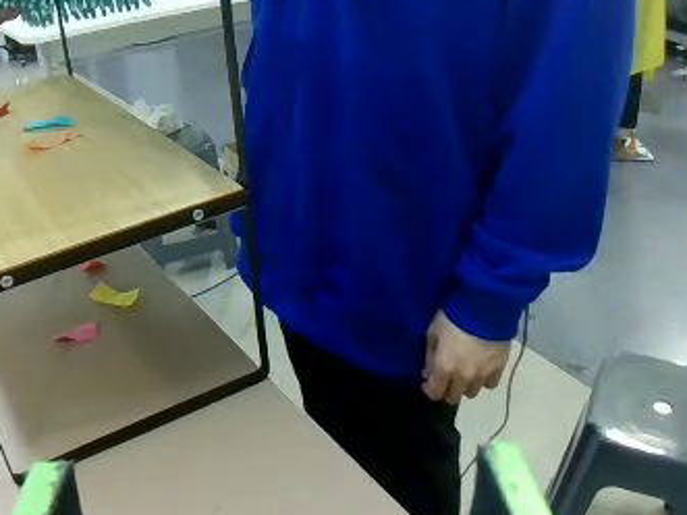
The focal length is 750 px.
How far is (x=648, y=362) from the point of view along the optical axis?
4.090ft

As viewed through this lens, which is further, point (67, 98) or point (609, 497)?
point (609, 497)

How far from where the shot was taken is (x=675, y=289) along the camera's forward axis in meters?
2.082

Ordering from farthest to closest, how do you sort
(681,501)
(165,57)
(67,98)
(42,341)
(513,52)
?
(165,57) → (681,501) → (67,98) → (42,341) → (513,52)

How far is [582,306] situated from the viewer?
6.695 ft

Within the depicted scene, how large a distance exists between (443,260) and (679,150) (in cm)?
270.8

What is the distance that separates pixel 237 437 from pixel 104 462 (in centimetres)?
9.6

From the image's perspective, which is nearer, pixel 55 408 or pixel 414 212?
pixel 55 408

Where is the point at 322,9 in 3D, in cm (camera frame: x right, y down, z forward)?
(-1.5, -21.7, 63.0)

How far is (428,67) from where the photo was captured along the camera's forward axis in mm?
589

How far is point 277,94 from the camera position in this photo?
2.364 ft

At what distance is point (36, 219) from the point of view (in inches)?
18.11

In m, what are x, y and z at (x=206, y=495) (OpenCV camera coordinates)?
(-0.087, 0.156, 0.468)

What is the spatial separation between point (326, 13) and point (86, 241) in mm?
317

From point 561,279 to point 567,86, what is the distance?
1.692m

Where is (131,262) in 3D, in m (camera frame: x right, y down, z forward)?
(-0.211, 0.005, 0.726)

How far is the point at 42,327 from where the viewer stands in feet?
2.065

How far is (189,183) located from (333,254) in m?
0.265

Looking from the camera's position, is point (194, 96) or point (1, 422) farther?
point (194, 96)

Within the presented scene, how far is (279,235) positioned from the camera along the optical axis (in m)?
0.784

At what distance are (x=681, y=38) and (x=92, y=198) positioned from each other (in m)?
4.517

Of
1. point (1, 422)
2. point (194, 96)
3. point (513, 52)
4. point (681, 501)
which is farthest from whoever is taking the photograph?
point (194, 96)

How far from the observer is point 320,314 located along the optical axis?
0.784 m
